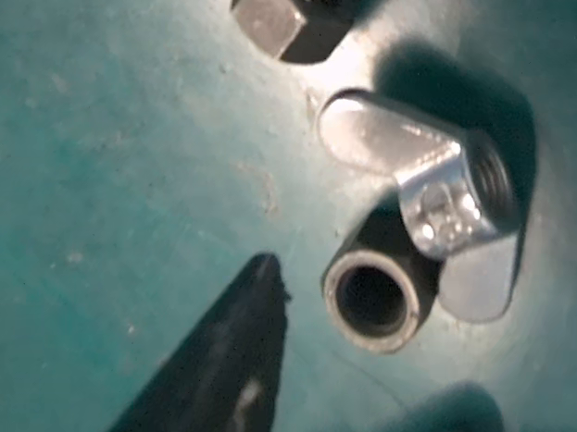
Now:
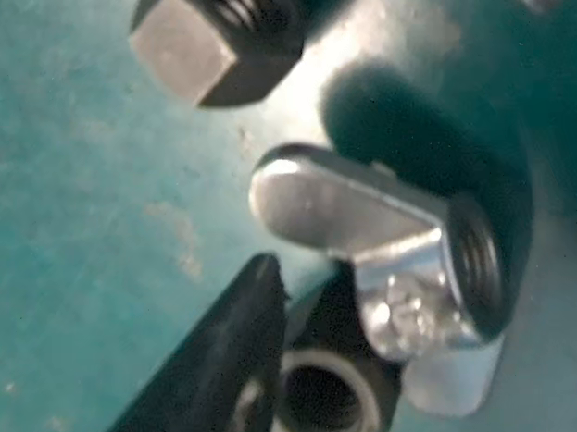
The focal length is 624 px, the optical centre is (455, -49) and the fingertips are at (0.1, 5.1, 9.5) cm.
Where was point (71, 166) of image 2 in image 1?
[179, 137]
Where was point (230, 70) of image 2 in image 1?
[302, 30]
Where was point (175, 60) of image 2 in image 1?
[263, 26]
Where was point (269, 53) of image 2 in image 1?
[329, 18]
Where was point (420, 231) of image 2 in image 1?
[447, 150]
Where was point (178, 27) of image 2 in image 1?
[265, 1]
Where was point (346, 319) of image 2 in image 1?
[392, 225]
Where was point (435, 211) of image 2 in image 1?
[457, 138]
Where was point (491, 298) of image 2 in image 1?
[506, 207]
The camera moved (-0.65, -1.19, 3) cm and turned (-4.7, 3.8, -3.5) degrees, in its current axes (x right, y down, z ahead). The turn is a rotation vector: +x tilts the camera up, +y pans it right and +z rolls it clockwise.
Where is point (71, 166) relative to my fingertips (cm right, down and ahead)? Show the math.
In image 1: (179, 137)
Lens distortion: small
Without the rotation = (179, 137) rotated by (4.7, -3.8, 3.5) degrees = (125, 69)
Disparity in y = 69 - 166 = -97 px
Pixels from centre = 69 - (-49) = 118 px
Depth = (focal length · move down - pixels from centre · move ahead) / disparity = (624 · (-1.19) - 118 · 3) / (-97) = (-742.56 - 354) / (-97) = -1096.56 / (-97) = 11.3 cm
Right of the camera ≈ -7.0 cm
Down from the camera ≈ 3.7 cm
Offset = (right, down, depth) - fingertips = (-7.0, 3.7, 11.3) - (0.1, 5.1, 9.5) = (-7.1, -1.4, 1.8) cm
Between the fingers? no
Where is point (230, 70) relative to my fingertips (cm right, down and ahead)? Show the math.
In image 1: (302, 30)
Lens distortion: small
Without the rotation = (302, 30) rotated by (4.7, -3.8, 3.5) degrees = (255, -31)
Disparity in y = -31 - 70 = -101 px
Pixels from centre = -31 - (-49) = 18 px
Depth = (focal length · move down - pixels from centre · move ahead) / disparity = (624 · (-1.19) - 18 · 3) / (-101) = (-742.56 - 54) / (-101) = -796.56 / (-101) = 7.9 cm
Right of the camera = (x - centre x) · depth / focal length = (230 - 455) · 7.9 / 624 = -2.8 cm
Down from the camera = (y - centre y) · depth / focal length = (70 - (-49)) · 7.9 / 624 = 1.5 cm
Offset = (right, down, depth) - fingertips = (-2.8, 1.5, 7.9) - (0.1, 5.1, 9.5) = (-2.9, -3.6, -1.6) cm
Between the fingers? no
